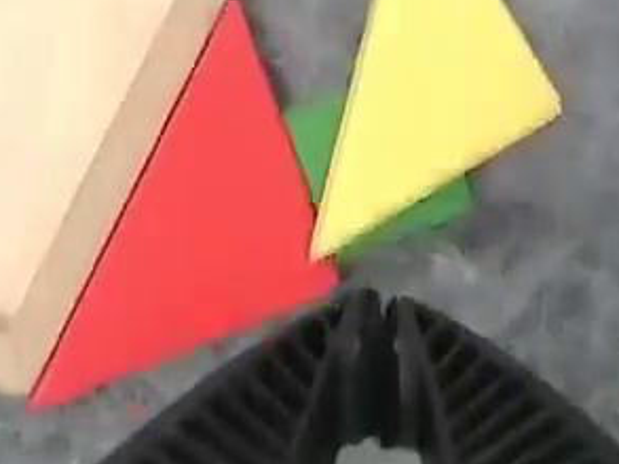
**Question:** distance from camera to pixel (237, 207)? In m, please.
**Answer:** 0.213

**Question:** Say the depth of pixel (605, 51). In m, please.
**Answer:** 0.236

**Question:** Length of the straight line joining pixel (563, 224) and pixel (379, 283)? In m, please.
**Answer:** 0.049

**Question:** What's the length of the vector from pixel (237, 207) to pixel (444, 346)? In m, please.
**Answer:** 0.095

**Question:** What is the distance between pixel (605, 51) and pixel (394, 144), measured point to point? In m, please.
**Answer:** 0.068

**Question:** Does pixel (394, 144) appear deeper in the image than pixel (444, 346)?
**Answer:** Yes.

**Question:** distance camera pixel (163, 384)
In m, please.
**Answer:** 0.218

